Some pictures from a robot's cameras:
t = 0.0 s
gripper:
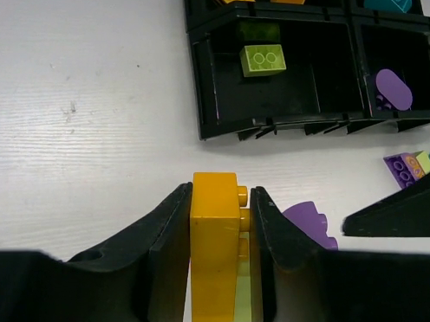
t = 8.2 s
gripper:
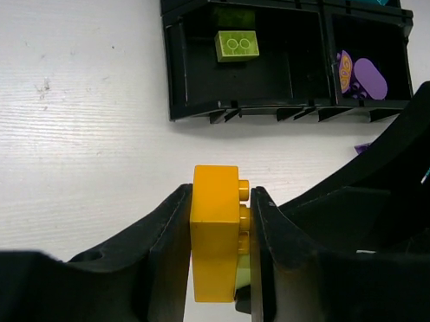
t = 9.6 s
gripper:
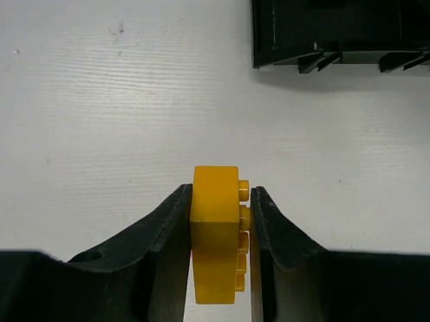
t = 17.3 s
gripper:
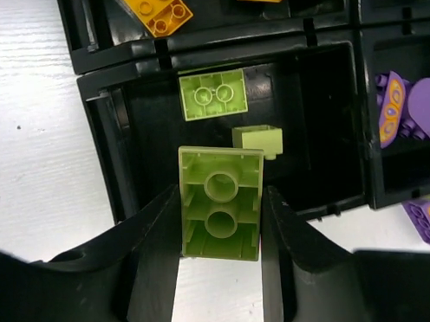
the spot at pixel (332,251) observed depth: 7.8 centimeters
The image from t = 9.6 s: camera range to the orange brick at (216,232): 13.0 centimeters
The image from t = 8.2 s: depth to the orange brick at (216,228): 12.7 centimeters
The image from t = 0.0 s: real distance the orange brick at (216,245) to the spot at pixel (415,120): 34.1 centimeters
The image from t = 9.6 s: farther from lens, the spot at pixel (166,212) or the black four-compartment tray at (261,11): The black four-compartment tray at (261,11)
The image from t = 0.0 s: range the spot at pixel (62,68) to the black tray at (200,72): 14.1 centimeters
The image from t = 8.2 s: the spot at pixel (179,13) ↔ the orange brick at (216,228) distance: 29.5 centimeters
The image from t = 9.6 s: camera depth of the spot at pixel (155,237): 9.0 centimeters
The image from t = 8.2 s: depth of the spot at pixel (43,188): 34.8 centimeters
